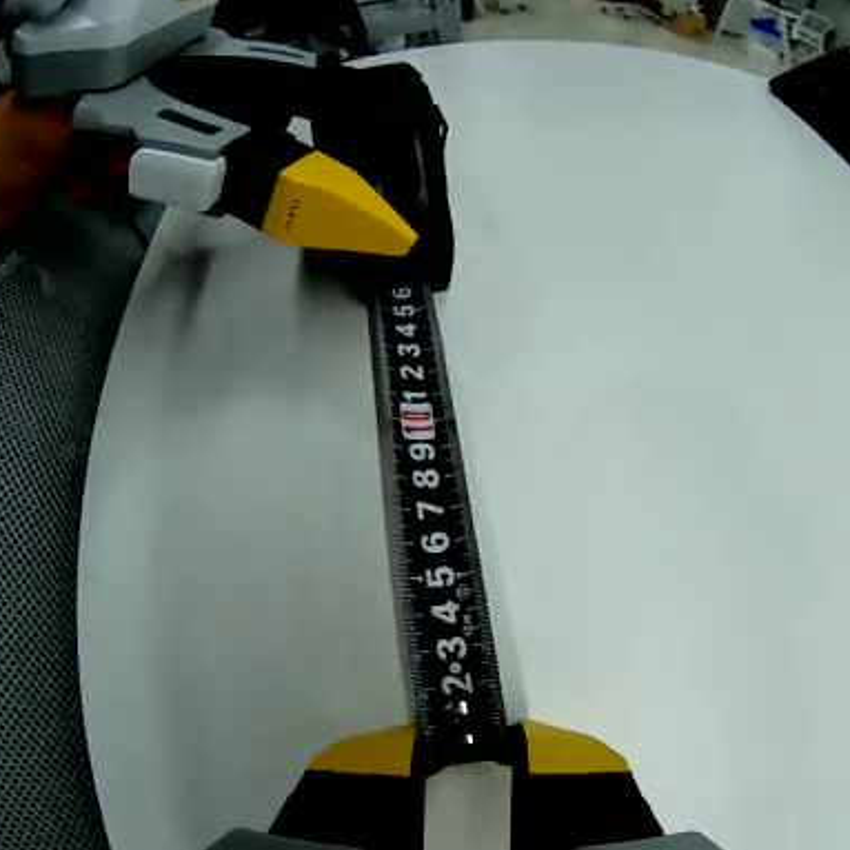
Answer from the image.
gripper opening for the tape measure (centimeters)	2.3
